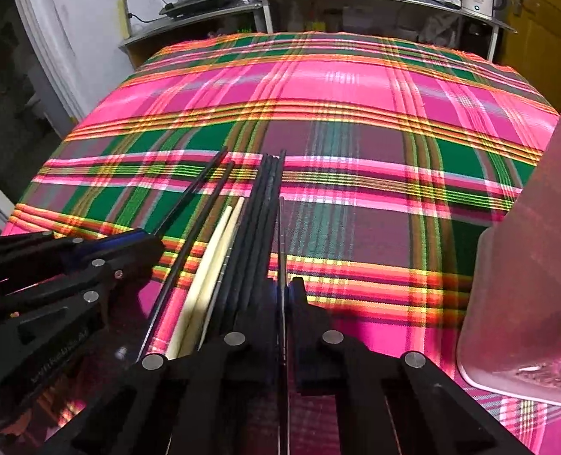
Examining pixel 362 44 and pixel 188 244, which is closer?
pixel 188 244

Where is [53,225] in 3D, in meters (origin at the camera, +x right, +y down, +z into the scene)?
(-0.218, 0.000, 0.185)

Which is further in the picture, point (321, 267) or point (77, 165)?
point (77, 165)

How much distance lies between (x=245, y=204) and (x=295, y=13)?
132.7 centimetres

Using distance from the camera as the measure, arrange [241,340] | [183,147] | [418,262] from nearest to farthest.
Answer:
[241,340] → [418,262] → [183,147]

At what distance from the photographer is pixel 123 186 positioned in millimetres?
194

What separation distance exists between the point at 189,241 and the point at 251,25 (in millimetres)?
1132

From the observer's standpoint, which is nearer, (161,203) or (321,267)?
(321,267)

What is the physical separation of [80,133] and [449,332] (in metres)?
0.45

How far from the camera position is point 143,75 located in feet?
1.20

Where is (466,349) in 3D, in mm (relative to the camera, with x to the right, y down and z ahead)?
(90, 60, 94)

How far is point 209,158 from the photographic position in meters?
0.19

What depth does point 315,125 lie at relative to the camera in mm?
194

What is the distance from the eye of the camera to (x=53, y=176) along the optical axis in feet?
0.77

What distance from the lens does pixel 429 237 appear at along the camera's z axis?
134 mm

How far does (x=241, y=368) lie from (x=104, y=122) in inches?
14.12

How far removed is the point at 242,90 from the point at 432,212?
0.21 m

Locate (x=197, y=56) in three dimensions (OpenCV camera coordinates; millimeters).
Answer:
(-142, -291, 366)

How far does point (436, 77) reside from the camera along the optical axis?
244mm

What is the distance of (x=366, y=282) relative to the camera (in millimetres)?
126

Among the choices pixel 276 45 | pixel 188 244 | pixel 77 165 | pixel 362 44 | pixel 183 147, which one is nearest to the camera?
pixel 188 244

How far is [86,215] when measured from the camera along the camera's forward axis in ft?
0.60

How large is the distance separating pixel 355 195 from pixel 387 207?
0.02 m
